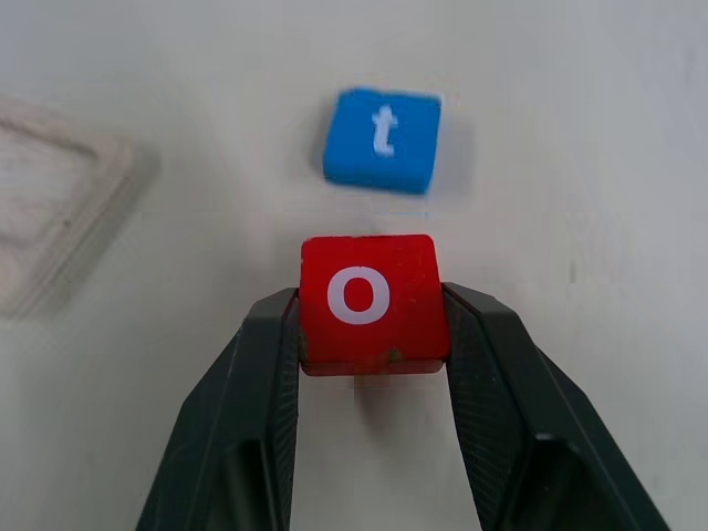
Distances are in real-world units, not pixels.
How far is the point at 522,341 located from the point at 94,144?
0.134 m

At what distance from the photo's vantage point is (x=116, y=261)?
121mm

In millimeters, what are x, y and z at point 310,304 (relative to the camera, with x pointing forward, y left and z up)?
(96, 8, -9)

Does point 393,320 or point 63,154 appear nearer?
point 393,320

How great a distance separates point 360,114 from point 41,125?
0.332 feet

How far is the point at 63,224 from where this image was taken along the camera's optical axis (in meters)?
0.123

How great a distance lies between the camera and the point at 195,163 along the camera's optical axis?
0.442 ft

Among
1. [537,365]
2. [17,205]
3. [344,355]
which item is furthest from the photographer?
[17,205]

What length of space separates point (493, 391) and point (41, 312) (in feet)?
0.377

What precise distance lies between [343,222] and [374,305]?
39 mm

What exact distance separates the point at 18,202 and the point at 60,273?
2.7 centimetres

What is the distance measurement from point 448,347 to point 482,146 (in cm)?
7.3

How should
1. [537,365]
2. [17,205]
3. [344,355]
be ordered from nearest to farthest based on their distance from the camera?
1. [537,365]
2. [344,355]
3. [17,205]

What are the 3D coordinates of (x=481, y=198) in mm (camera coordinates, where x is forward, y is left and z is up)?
(128, -39, 20)

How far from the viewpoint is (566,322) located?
0.380ft

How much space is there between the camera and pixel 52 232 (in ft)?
0.400

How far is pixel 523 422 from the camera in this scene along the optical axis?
6.0 centimetres

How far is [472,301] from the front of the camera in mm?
84

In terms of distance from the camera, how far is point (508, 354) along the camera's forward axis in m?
0.068

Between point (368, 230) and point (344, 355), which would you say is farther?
point (368, 230)

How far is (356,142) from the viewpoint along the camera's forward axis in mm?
125

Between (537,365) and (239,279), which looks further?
(239,279)

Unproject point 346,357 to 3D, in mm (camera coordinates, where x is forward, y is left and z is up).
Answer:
(91, 0, -19)
